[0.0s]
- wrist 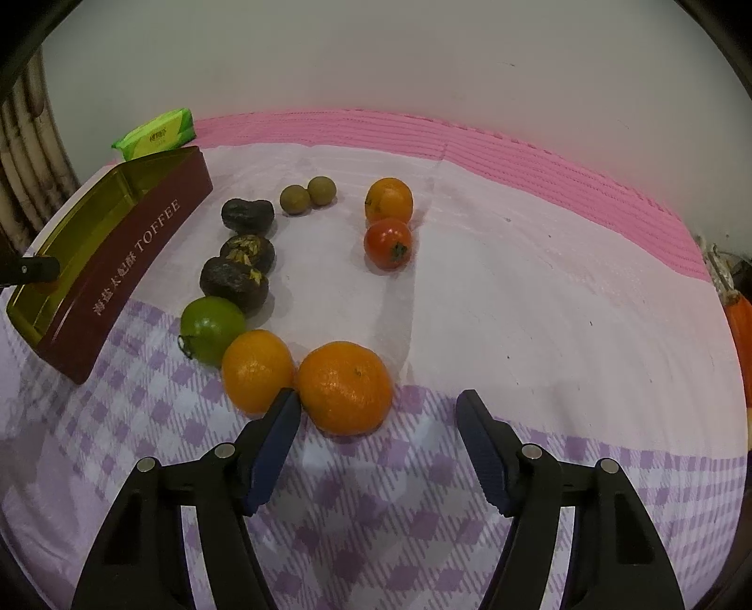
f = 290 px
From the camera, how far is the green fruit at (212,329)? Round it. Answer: 12 centimetres
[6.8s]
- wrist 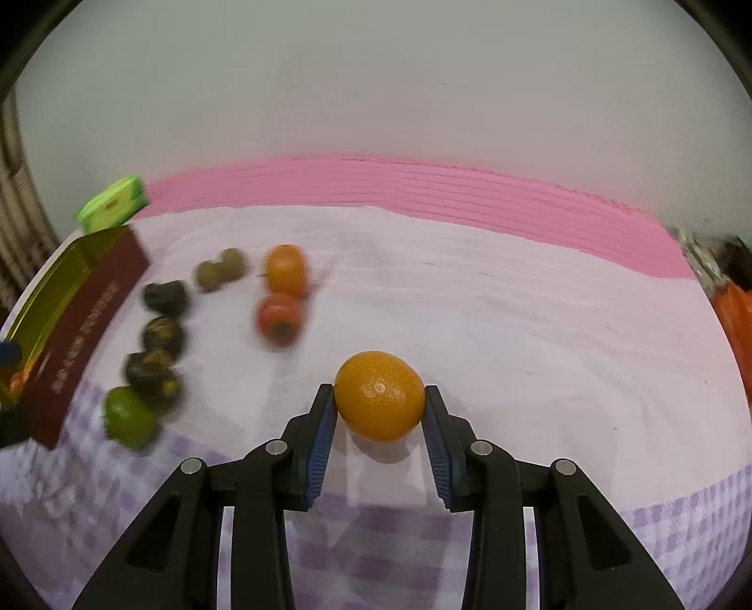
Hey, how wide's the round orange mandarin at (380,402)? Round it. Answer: 3 centimetres
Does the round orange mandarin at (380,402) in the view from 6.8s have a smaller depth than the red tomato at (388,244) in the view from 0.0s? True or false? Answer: true
